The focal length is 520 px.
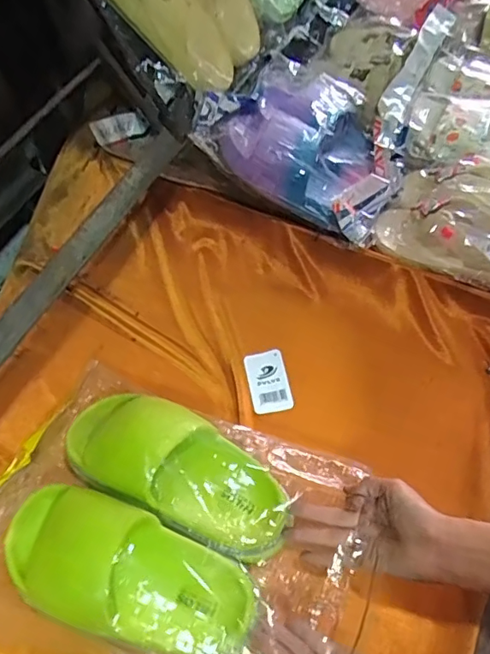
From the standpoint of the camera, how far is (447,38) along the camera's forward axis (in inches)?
31.56

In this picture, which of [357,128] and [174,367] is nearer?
[174,367]

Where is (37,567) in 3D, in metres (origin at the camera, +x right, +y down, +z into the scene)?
(-0.175, 0.204, 0.436)

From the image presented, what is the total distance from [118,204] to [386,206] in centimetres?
34.1

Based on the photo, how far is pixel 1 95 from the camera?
2.311 ft

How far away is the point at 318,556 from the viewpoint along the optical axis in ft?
1.467

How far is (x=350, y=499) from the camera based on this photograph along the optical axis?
446 millimetres

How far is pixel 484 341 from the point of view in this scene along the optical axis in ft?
1.905

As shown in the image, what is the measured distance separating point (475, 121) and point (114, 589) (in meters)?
0.720

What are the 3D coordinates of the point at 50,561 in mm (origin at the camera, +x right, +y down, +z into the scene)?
(-164, 199, 436)

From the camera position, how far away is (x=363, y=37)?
825 millimetres

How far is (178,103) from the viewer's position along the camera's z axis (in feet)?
2.135

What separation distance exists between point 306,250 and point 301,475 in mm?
309

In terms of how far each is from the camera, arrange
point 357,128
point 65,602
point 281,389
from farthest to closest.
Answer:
point 357,128, point 281,389, point 65,602

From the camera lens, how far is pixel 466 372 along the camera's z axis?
1.832 ft

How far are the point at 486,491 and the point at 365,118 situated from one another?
0.530 metres

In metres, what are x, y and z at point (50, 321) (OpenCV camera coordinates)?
(-0.238, -0.004, 0.666)

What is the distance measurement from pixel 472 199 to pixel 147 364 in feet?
1.453

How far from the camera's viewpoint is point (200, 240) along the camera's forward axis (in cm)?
70.5

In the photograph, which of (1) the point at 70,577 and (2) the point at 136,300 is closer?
(1) the point at 70,577

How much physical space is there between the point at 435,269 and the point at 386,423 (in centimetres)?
20.3

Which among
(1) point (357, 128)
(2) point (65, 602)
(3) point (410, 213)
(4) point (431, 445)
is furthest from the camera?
(1) point (357, 128)

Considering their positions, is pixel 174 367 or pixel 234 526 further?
pixel 174 367
